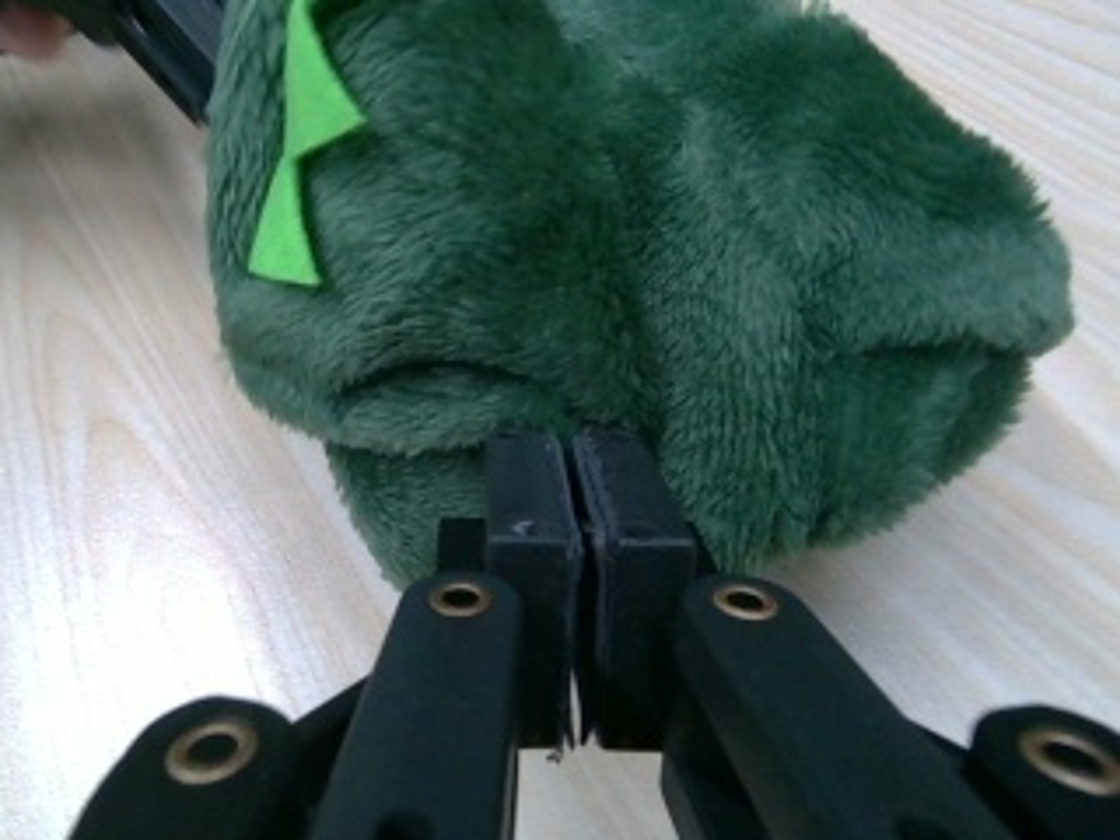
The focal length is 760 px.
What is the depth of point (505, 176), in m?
0.109
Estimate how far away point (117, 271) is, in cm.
21.5
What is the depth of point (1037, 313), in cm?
11.0
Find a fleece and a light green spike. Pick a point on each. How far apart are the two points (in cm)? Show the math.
Fleece: at (649, 225), depth ≈ 12.1 cm
Light green spike: at (288, 243), depth ≈ 11.3 cm
Offset across the image ≈ 5.5 cm
Depth offset = 12.1 − 11.3 = 0.8 cm
Distance = √(offset across the image² + depth offset²) = √(5.5² + 0.8²) = 5.6 cm
